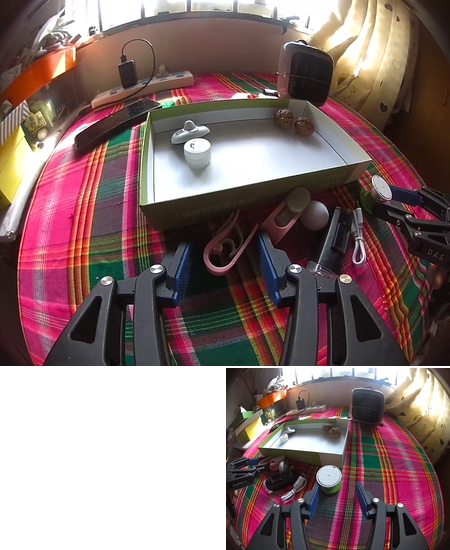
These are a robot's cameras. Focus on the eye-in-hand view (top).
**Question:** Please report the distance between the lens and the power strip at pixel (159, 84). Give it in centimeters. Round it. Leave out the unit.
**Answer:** 32

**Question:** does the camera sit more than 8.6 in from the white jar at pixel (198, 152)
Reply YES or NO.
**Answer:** NO

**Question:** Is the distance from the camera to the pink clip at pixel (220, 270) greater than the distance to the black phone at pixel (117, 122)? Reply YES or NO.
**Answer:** NO

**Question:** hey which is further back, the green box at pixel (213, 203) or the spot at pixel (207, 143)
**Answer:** spot at pixel (207, 143)

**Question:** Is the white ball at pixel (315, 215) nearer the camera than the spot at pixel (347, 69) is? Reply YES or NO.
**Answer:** YES

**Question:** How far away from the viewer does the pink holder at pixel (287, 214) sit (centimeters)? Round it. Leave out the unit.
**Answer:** 12

